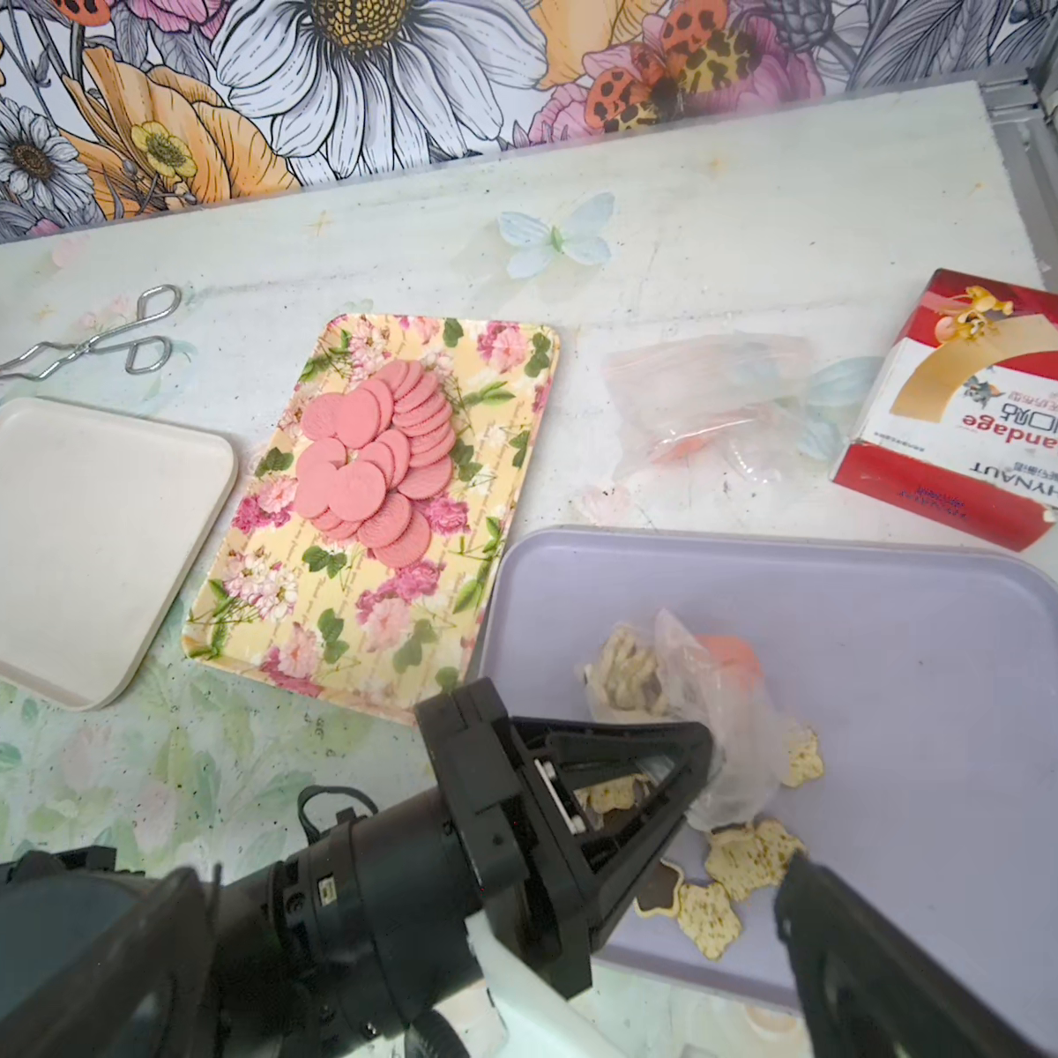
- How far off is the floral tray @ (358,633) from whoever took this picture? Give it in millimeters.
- 396 millimeters
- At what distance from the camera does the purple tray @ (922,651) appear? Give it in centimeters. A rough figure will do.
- 32 centimeters
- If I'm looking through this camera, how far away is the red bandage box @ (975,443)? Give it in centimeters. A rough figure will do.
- 32 centimeters
